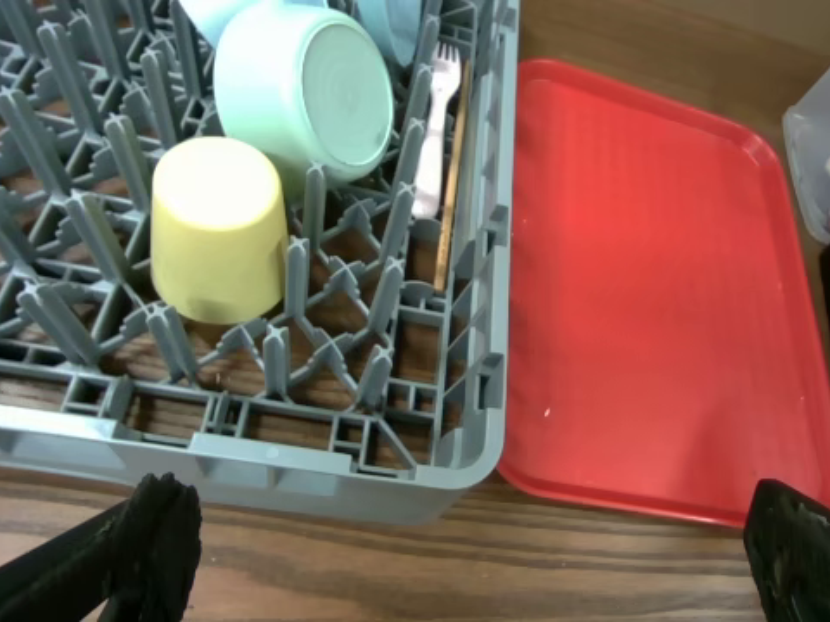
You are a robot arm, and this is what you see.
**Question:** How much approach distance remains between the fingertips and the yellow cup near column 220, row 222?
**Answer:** 17.9 cm from the fingertips.

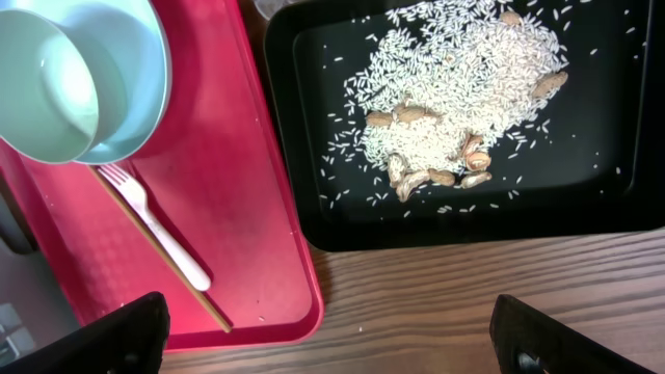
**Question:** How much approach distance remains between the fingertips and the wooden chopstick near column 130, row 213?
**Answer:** 22.4 cm from the fingertips.

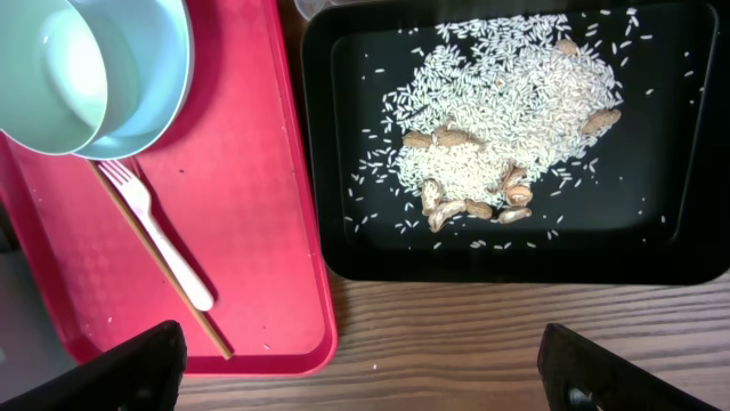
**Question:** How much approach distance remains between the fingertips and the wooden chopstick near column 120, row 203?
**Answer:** 22.7 cm from the fingertips.

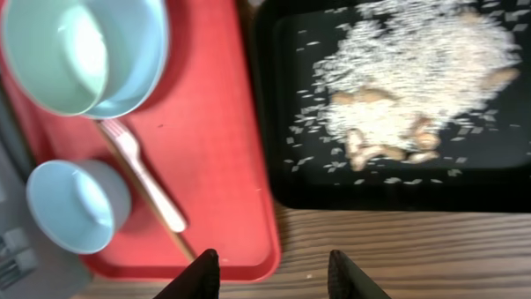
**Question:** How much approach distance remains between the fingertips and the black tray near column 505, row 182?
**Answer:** 15.5 cm from the fingertips.

